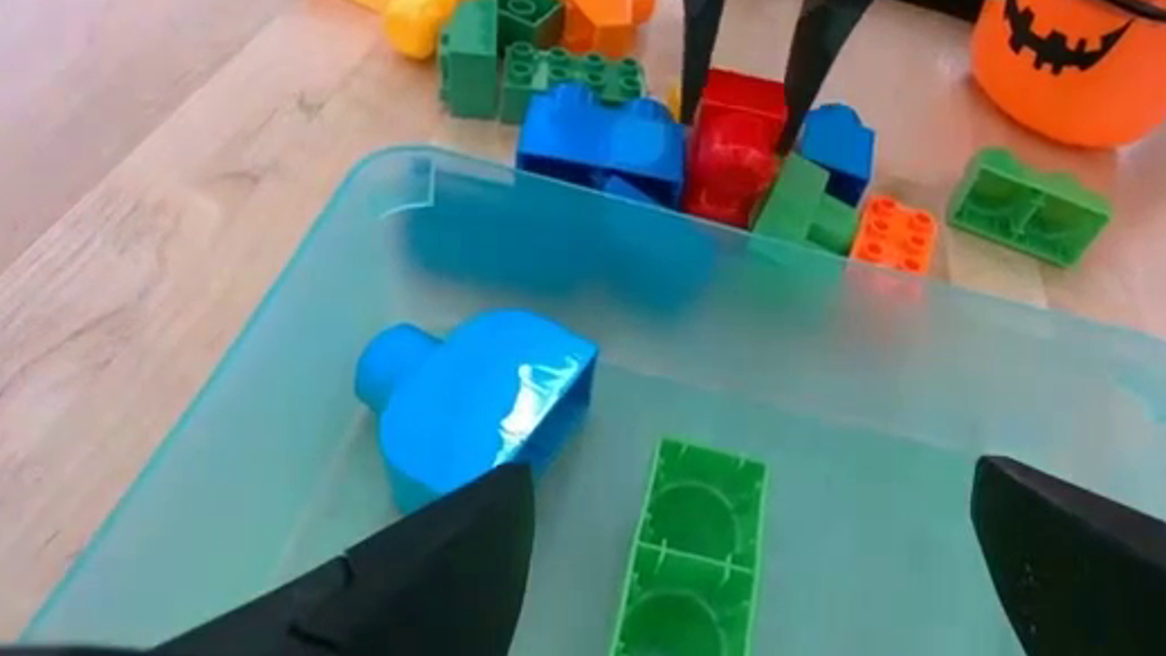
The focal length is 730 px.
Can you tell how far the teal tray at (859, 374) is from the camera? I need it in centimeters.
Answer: Around 27.3 cm.
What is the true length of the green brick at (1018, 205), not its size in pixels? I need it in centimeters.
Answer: 6.5 cm or so.
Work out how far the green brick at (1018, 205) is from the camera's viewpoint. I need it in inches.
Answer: About 13.1 in.
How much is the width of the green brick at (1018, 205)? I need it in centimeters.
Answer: Probably around 3.6 cm.
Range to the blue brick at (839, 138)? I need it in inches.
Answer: The blue brick at (839, 138) sits about 12.4 in away.
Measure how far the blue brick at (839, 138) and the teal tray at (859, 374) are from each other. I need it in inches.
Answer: Looks like 4.3 in.
